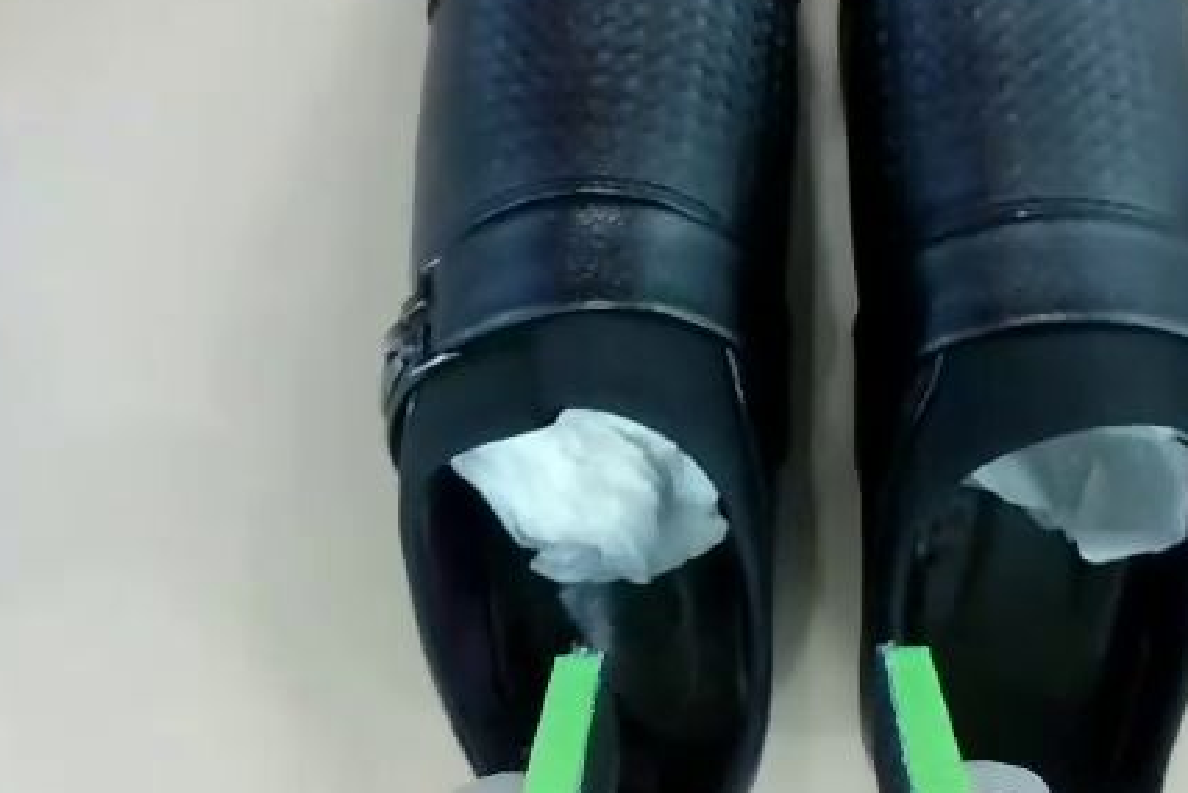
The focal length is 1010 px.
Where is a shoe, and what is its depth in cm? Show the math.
Position in the image: (610, 90)
Opposite edges: (401, 318), (785, 332)
Size in the image = √((785 - 401)² + (332 - 318)²) = 384 px
Physical size ≈ 7.2 cm
Depth = focal length × physical size / size in the image = 1010 × 7.2 / 384 = 18.9 cm
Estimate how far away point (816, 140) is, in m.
0.239
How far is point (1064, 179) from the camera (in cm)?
16.8
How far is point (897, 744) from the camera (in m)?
0.124
